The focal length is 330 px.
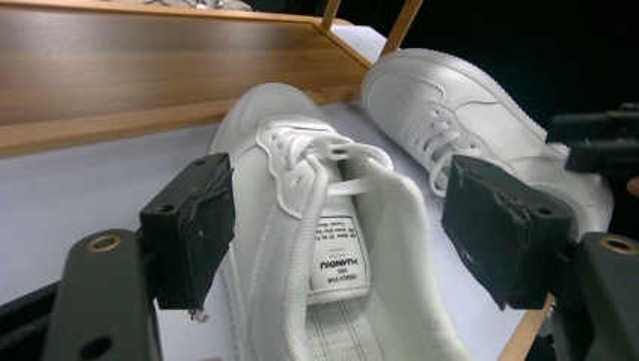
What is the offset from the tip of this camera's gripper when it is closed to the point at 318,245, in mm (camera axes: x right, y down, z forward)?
(-10, 28, 60)

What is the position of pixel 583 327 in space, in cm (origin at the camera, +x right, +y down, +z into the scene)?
(5.2, 2.9, 6.3)

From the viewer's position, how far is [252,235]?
160 millimetres

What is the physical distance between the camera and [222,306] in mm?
190

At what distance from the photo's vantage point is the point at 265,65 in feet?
1.325

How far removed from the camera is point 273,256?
13.2 cm

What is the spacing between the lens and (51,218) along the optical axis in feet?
0.629

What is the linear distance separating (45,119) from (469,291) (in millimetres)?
349

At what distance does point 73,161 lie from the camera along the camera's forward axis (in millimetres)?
223

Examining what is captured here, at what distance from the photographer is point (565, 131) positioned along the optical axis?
267 millimetres

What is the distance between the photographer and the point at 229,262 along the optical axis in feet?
0.587

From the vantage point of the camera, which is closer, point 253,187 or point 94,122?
point 253,187

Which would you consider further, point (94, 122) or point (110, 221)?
point (94, 122)

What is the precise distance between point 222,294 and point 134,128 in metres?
0.153

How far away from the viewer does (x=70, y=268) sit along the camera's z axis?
63mm

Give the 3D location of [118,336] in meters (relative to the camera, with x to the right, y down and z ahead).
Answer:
(-0.031, 0.024, 0.050)

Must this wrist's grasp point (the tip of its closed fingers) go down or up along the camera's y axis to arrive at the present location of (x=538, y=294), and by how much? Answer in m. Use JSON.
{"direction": "down", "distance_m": 0.020}

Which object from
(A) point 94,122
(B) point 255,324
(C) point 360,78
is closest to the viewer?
(B) point 255,324

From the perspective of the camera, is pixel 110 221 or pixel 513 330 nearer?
pixel 110 221

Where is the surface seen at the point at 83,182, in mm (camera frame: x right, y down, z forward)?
(-156, 2, 215)

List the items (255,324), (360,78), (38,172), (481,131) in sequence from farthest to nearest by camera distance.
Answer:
(360,78), (481,131), (38,172), (255,324)

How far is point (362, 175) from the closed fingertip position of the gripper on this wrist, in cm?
7.7

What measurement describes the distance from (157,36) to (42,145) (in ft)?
0.659

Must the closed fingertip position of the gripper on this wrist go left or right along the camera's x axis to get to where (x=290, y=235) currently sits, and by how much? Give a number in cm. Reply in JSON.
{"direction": "left", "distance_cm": 2.2}

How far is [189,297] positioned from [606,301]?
0.081 meters

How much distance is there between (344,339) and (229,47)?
36.4 cm

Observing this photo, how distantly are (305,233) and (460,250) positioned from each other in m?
0.056
